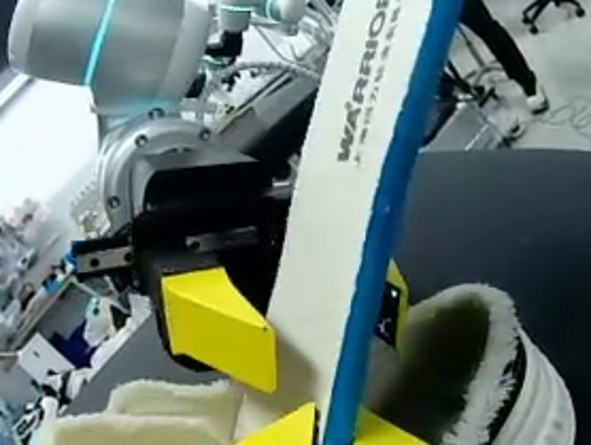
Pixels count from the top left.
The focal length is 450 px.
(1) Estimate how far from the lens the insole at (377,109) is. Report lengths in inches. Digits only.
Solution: 3.6
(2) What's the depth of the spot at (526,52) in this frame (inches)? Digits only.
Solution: 99.7
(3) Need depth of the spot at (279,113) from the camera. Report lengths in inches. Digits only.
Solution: 51.0
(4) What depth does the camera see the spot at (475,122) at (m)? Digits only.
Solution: 1.713
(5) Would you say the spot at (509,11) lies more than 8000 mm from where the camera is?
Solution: no
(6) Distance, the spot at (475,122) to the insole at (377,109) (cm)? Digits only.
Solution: 181.5
